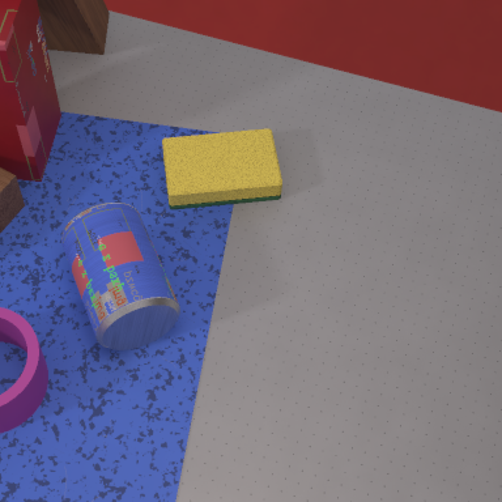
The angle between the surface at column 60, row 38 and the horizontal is 63°.
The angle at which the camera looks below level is 57°.
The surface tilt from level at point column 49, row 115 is 90°.
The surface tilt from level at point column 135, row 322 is 90°.
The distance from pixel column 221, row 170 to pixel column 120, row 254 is 158 millimeters.
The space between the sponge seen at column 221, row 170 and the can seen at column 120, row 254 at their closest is 44 millimeters.
